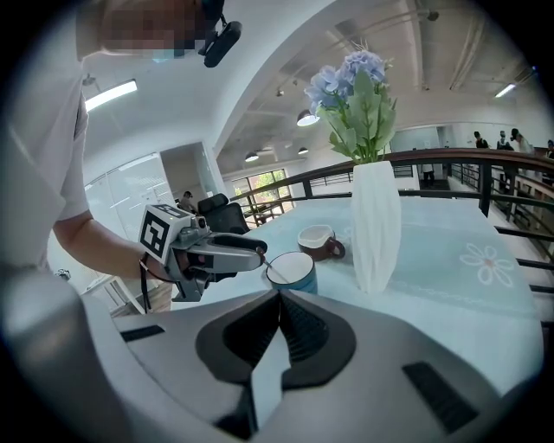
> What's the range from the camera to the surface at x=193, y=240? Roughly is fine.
About 7 inches
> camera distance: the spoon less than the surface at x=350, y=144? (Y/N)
N
